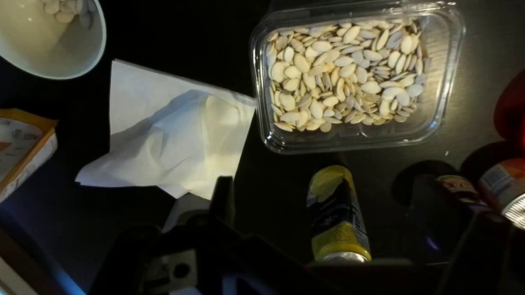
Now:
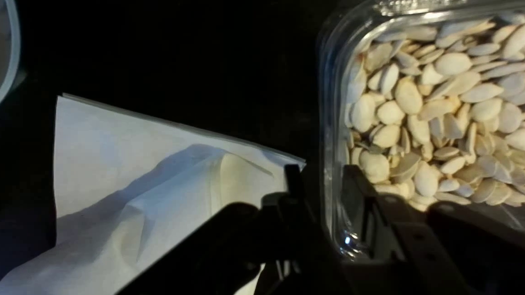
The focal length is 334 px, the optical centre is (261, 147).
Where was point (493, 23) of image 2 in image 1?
[336, 27]
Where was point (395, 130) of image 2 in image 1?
[296, 81]
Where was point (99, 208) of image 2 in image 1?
[136, 128]
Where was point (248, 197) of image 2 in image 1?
[223, 121]
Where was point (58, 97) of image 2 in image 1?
[112, 61]
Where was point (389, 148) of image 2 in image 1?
[294, 91]
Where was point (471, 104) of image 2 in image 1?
[340, 67]
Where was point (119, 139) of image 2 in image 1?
[148, 86]
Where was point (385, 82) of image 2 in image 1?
[286, 55]
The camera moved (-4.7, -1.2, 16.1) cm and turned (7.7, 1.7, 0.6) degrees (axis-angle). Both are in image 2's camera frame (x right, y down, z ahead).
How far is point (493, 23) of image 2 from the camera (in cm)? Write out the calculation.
Match in image 1: (336, 27)
Lens distortion: small
With the camera's turn undone = (336, 27) rotated by (-7.7, -1.7, -0.6) degrees = (322, 75)
Parallax in x = 322 − 493 = -171 px
Pixels from centre = 322 − 261 = 61 px
Depth = (focal length × move right − pixels from centre × move ahead) / parallax = (334 × (-4.7) − 61 × 16.1) / (-171) = (-1569.8 − 982.1) / (-171) = -2551.9 / (-171) = 14.9 cm
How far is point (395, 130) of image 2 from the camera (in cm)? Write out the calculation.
Match in image 1: (296, 81)
Lens distortion: small
With the camera's turn undone = (296, 81) rotated by (-7.7, -1.7, -0.6) degrees = (285, 127)
Parallax in x = 285 − 395 = -110 px
Pixels from centre = 285 − 261 = 24 px
Depth = (focal length × move right − pixels from centre × move ahead) / parallax = (334 × (-4.7) − 24 × 16.1) / (-110) = (-1569.8 − 386.4) / (-110) = -1956.2 / (-110) = 17.8 cm
